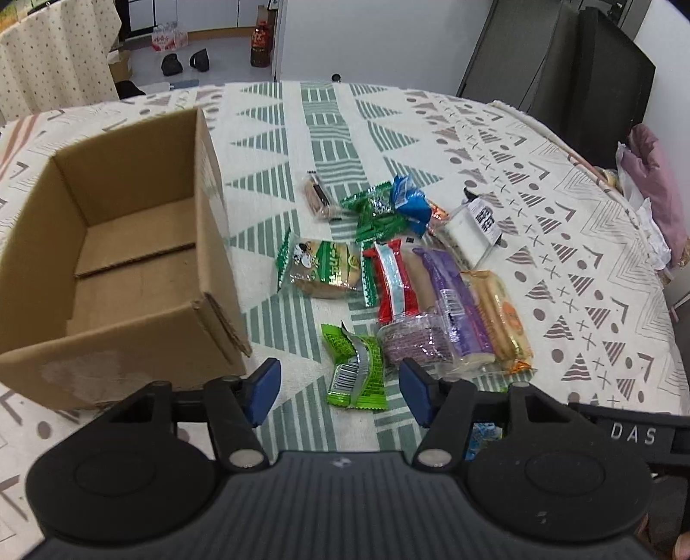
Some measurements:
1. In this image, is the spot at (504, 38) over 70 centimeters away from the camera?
yep
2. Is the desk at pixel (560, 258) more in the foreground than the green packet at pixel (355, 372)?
nope
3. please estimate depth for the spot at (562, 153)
That's 46.4 centimeters.
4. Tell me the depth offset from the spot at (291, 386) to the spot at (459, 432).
About -13.8 centimeters.
